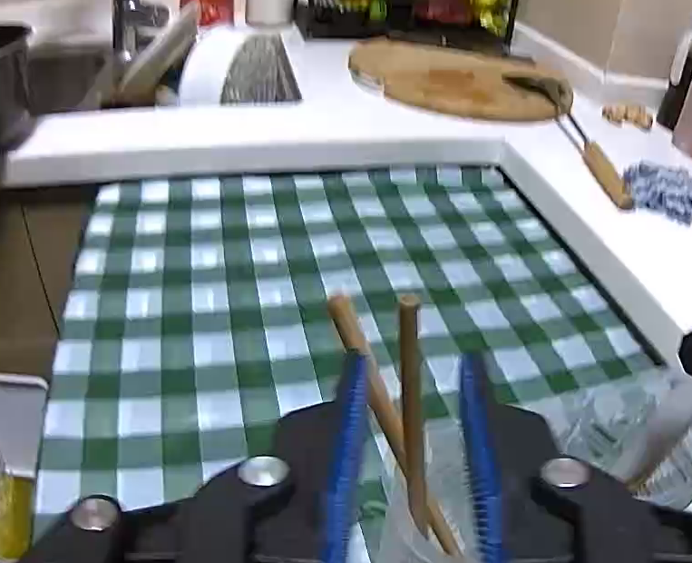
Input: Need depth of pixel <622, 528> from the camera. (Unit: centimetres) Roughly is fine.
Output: 6
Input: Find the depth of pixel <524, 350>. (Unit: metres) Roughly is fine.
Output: 0.45
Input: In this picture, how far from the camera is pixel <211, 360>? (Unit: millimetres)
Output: 417
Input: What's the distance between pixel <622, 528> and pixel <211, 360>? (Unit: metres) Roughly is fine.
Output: 0.38
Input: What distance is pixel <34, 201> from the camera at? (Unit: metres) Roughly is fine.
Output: 0.58
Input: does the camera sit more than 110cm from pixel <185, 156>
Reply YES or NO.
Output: NO
